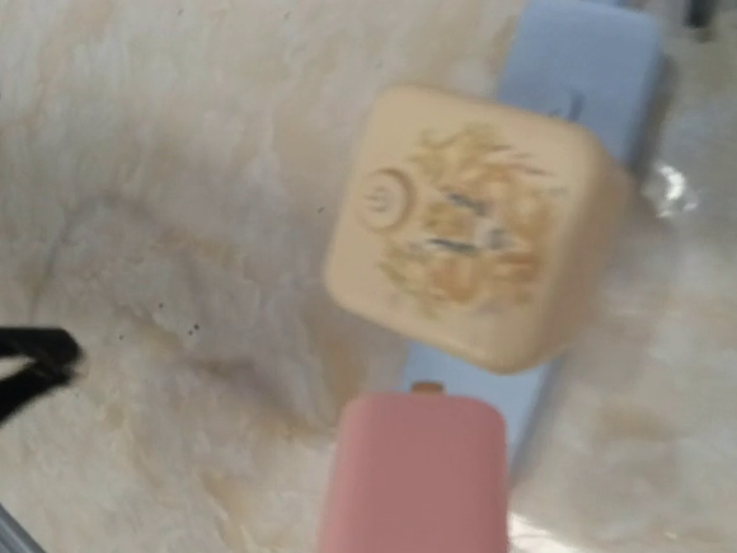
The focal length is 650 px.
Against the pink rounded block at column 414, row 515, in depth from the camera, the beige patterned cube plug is farther.
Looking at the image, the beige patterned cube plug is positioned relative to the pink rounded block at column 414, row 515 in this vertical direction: up.
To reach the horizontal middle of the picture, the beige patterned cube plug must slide left.
